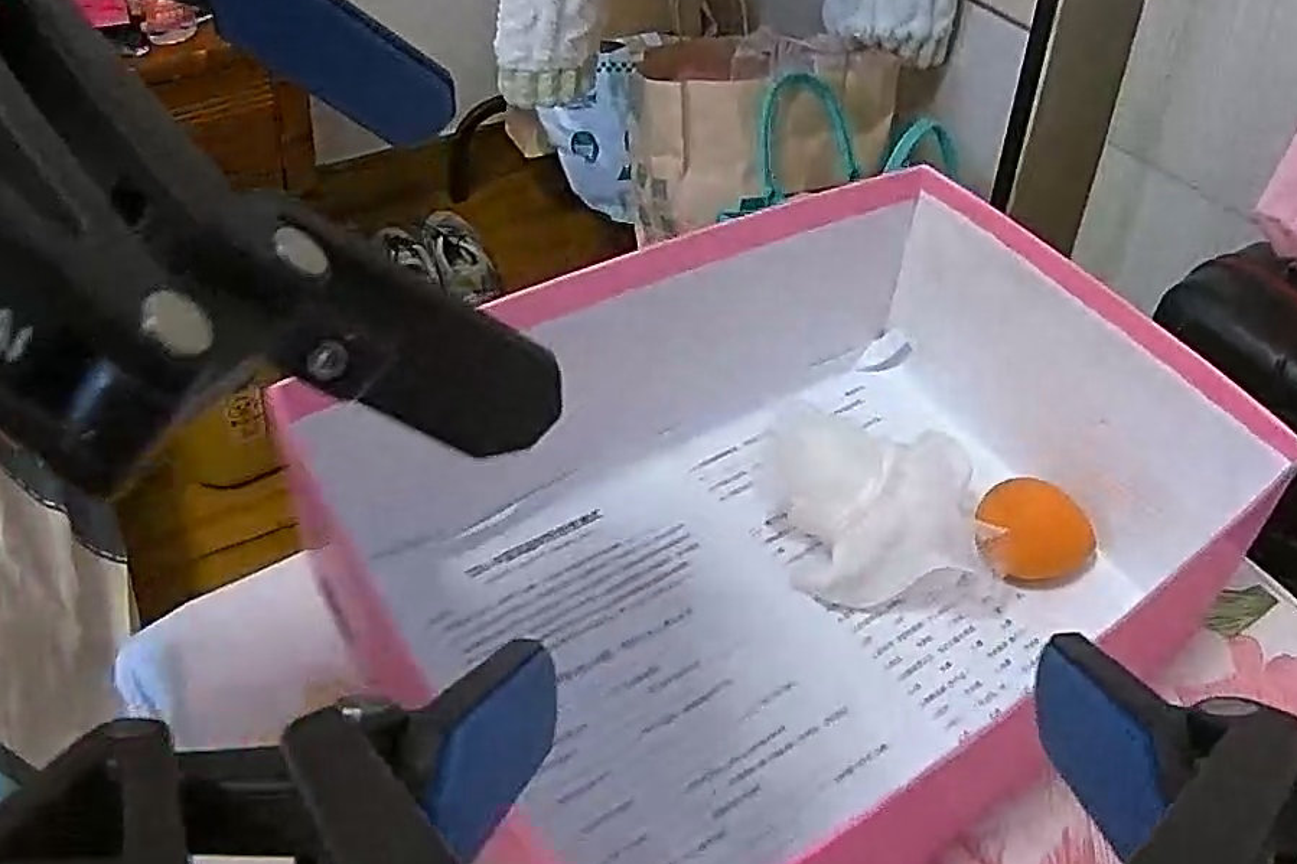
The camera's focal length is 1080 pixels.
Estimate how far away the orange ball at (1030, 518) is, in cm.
44.0
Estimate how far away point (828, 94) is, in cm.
127.4
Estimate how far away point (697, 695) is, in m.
0.377
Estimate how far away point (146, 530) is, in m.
1.158
